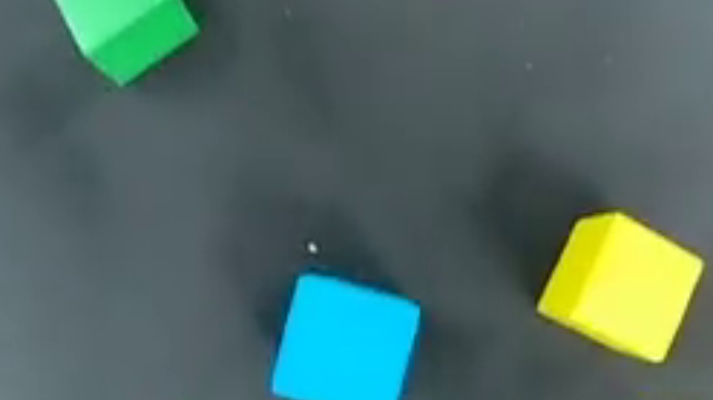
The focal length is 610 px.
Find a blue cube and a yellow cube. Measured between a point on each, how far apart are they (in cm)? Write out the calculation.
Blue cube: at (349, 335), depth ≈ 13.7 cm
Yellow cube: at (625, 283), depth ≈ 14.6 cm
Gap in the image plane ≈ 6.9 cm
Depth gap = 14.6 − 13.7 = 0.9 cm
Straight-line distance = √(gap in the image plane² + depth gap²) = √(6.9² + 0.9²) = 7.0 cm
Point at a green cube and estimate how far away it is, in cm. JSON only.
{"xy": [127, 15], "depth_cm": 14.2}
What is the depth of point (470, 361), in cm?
16.9
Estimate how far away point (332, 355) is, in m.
0.136
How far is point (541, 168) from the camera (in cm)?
17.8
